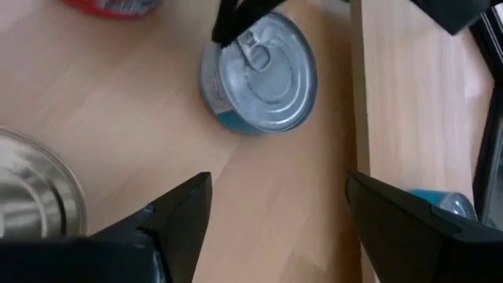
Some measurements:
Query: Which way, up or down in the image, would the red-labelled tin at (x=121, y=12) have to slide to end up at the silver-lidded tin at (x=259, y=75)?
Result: down
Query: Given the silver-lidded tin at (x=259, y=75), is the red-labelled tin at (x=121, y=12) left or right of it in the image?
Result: left
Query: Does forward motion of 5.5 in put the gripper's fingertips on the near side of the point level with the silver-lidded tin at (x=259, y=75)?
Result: no
